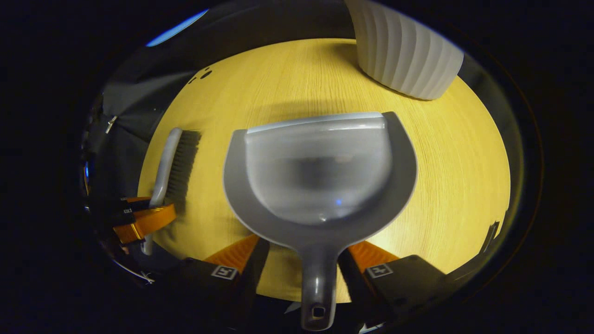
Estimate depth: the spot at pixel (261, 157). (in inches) about 6.8 inches
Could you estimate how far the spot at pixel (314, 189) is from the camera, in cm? about 15.6 centimeters
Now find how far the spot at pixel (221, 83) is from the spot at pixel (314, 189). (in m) about 0.364 meters
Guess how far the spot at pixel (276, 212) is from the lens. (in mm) about 156 millimeters
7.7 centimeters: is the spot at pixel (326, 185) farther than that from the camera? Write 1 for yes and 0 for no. 1
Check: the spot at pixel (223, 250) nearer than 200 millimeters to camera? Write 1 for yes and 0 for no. 1
